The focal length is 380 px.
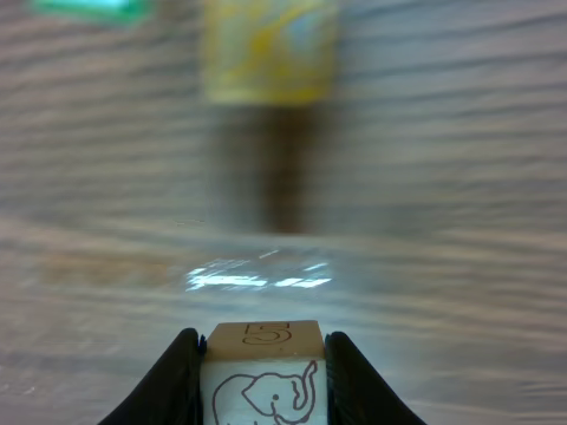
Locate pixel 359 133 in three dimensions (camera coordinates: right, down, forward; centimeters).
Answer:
(2.7, -2.8, 13.6)

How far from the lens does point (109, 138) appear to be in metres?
0.14

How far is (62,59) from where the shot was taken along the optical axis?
0.427 feet

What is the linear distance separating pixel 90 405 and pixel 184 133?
15.1 centimetres

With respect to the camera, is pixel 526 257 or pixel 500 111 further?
pixel 526 257

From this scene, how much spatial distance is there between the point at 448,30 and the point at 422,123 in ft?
0.10

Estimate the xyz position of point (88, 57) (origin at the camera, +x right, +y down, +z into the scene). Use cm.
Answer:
(-6.7, -5.4, 13.0)

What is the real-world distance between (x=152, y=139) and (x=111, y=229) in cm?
4.3

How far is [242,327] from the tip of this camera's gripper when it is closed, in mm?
10

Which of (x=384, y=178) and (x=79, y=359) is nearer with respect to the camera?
(x=384, y=178)

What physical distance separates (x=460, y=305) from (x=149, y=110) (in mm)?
145

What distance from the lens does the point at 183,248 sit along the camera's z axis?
0.16 metres

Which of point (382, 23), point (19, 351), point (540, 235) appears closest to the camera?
point (382, 23)

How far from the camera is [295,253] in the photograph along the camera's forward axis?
154 millimetres

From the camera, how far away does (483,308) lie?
160 millimetres

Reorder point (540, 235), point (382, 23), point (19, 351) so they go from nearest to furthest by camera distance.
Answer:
point (382, 23) → point (540, 235) → point (19, 351)

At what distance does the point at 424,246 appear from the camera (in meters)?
0.15

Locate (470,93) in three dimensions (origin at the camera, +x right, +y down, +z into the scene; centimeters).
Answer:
(6.3, -4.0, 12.9)

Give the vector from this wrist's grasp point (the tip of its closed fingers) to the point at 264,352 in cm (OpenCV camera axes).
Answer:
(-0.2, -0.5, -1.3)

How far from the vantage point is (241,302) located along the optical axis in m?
0.16

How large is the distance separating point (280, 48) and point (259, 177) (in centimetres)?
4.5

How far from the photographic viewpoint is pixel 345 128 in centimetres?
13.5

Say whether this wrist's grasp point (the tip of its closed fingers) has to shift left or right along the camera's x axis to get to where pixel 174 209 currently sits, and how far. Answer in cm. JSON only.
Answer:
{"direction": "left", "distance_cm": 4.1}

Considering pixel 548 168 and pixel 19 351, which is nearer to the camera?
pixel 548 168

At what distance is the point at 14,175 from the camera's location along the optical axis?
14.7 cm

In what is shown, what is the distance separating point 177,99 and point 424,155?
0.09 meters

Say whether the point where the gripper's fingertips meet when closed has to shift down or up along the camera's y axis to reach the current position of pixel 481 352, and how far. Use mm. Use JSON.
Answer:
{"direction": "down", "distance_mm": 27}
